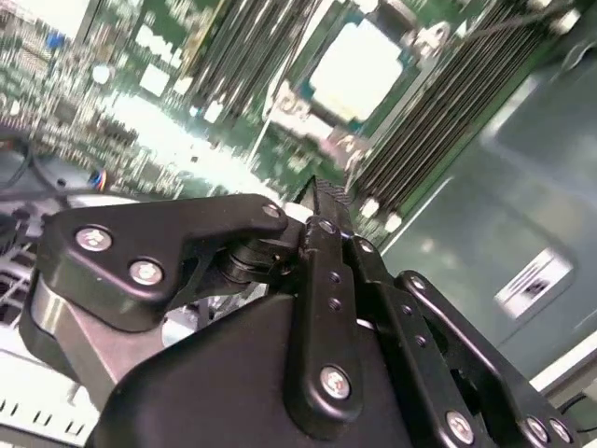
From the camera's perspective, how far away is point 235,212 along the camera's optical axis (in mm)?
106

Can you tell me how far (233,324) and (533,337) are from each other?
13.4 cm

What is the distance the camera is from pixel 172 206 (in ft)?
0.310

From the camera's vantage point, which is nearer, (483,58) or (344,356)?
(344,356)

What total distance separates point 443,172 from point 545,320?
13.0 cm

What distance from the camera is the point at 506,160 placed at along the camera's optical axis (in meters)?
0.214

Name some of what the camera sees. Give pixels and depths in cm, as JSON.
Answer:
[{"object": "cpu", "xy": [359, 70], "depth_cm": 21.4}]

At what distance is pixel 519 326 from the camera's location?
0.157 m

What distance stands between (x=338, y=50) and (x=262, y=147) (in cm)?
7.3

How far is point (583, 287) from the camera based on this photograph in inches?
5.63

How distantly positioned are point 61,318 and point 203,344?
0.095ft

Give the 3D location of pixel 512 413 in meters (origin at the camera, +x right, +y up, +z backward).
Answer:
(0.050, -0.045, -0.085)

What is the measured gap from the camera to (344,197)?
0.163m

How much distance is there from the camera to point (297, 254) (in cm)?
11.7

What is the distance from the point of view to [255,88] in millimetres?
221

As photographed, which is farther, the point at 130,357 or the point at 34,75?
the point at 34,75

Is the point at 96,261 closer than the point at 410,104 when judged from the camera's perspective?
Yes

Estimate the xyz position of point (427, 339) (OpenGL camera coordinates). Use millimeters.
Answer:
(32, -29, -90)
